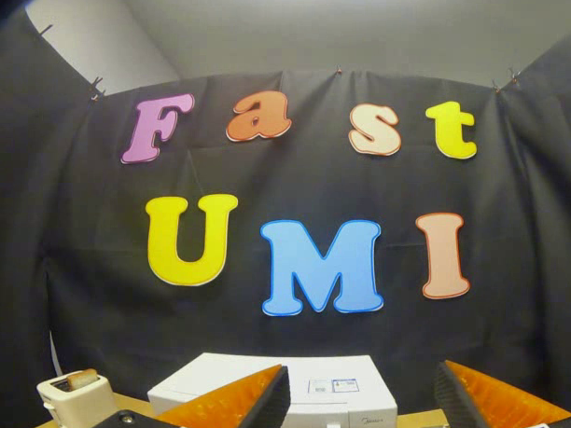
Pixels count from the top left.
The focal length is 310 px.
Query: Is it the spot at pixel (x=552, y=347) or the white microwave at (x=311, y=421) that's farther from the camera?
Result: spot at pixel (x=552, y=347)
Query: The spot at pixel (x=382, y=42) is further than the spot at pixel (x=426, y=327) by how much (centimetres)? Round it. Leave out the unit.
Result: 94
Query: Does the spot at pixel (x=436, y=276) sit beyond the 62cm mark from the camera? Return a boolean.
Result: true
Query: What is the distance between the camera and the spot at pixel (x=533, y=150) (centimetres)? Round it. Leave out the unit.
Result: 71
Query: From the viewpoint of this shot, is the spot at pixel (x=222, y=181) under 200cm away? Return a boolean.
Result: true
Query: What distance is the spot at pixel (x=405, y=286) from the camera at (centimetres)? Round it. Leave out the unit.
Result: 79
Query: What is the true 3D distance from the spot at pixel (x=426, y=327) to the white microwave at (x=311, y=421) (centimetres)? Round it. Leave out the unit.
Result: 56
